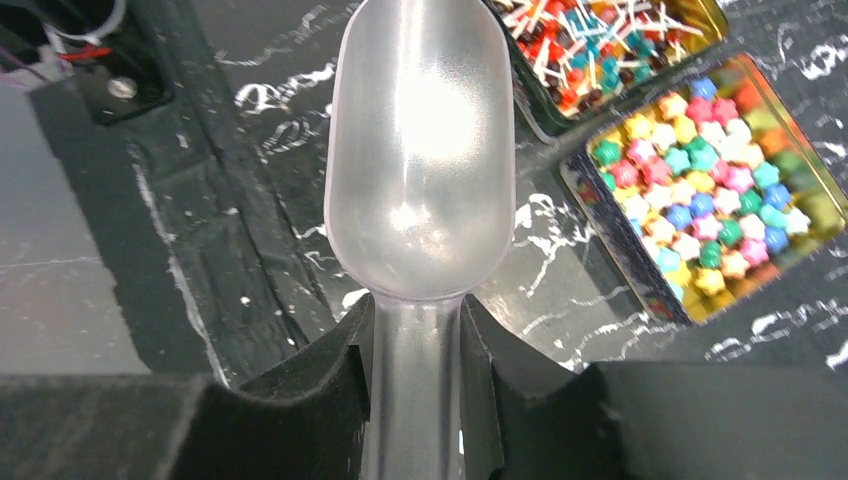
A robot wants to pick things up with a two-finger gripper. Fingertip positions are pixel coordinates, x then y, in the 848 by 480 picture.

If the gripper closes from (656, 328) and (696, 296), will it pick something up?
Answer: No

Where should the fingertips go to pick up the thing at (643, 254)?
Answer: [[585, 238], [634, 218]]

